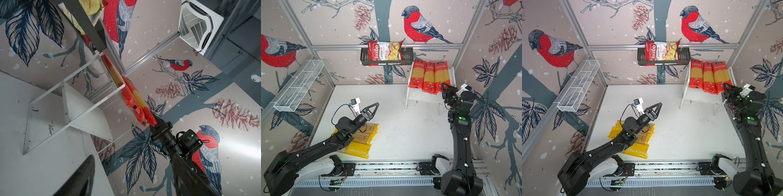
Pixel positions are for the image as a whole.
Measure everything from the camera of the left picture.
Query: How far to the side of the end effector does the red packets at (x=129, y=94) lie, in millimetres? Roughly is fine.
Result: 6 mm left, more or less.
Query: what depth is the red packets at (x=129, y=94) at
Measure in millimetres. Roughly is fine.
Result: The camera is 330 mm from the red packets at (x=129, y=94).
